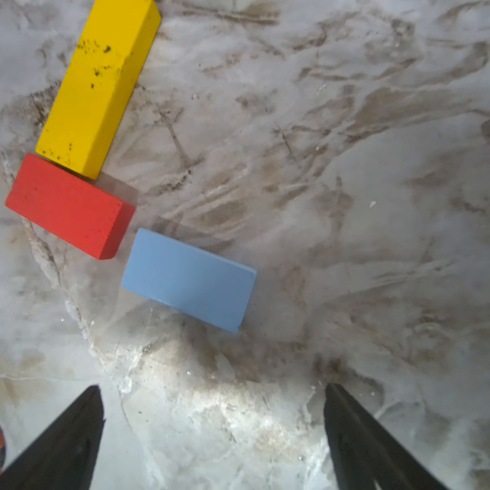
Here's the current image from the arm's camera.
[request] Is the short blue block at column 176, row 274 on the gripper's right or left side? Format: JSON
[reply] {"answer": "left"}
[request] In this picture, the short red block at column 83, row 215 is left of the gripper or right? Format: JSON
[reply] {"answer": "left"}
[request] How far should the fingers shift up or down, in the wrist frame, to be in line with the short blue block at column 176, row 274 (centimetres)? Format: JSON Use signs: + is up.
[reply] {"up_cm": 1.8}
[request] Tell the distance of the fingers tips to the long yellow block at column 119, row 34. Measure in centimetres. Format: JSON
[reply] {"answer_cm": 16.1}
[request] how far ahead of the gripper tips is the short red block at column 83, row 215 along its axis
Measure in centimetres. Format: JSON
[reply] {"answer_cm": 6.4}
[request] Given the gripper's current pointing direction, how far ahead of the fingertips is the short blue block at column 176, row 274 (centimetres)? Format: JSON
[reply] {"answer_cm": 4.6}
